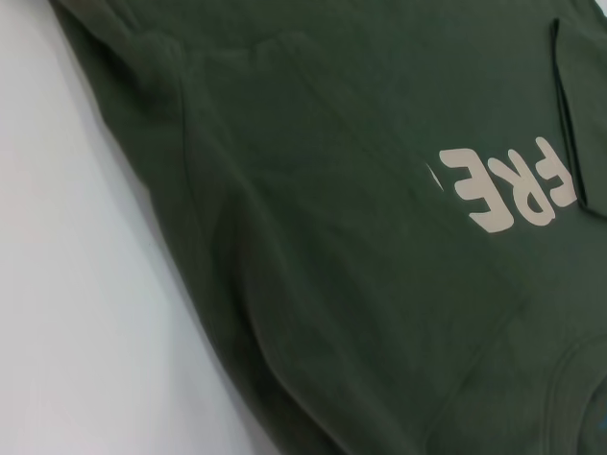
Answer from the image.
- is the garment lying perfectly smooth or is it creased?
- it's creased, with some soft folds running through it.
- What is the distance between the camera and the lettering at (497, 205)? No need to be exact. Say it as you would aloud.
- thirty-three centimetres
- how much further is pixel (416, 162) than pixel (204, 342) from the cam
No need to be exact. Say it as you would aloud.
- ten centimetres
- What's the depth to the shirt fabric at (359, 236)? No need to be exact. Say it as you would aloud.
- twenty-seven centimetres
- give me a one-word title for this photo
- garment
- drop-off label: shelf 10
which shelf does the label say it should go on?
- shelf 10
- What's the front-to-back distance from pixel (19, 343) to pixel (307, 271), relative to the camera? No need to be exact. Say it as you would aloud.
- five centimetres
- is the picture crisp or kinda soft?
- a bit soft and blurry
